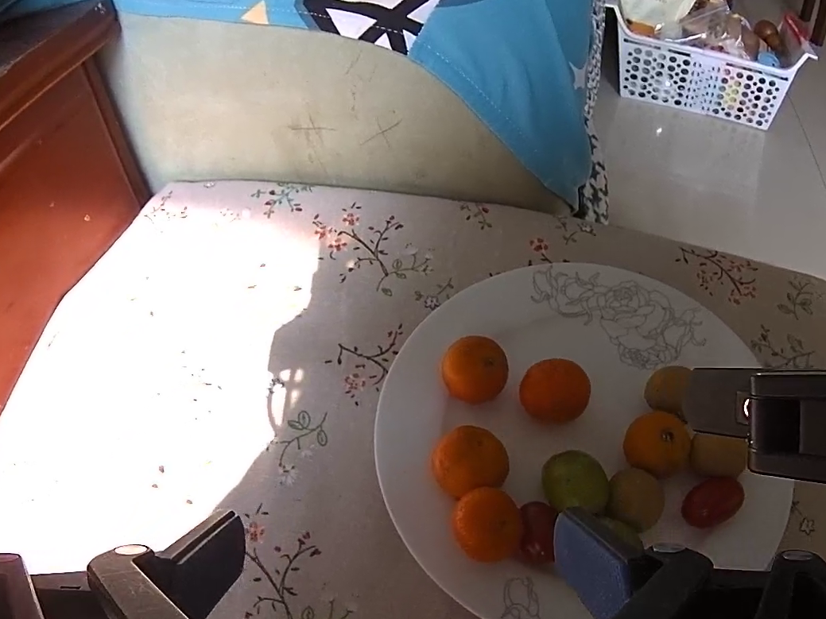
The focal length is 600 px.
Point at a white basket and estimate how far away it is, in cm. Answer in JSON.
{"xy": [676, 75], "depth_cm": 97.7}
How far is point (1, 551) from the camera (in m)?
0.26
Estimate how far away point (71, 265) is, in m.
0.36
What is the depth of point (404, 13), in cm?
27.4
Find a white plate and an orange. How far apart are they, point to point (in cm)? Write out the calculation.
White plate: at (622, 323), depth ~ 30.2 cm
Orange: at (486, 516), depth ~ 22.2 cm
Gap in the image plane ~ 11.9 cm
Depth gap = 30.2 - 22.2 = 8.0 cm
Total distance = sqrt(gap in the image plane**2 + depth gap**2) = sqrt(11.9**2 + 8.0**2) = 14.3 cm
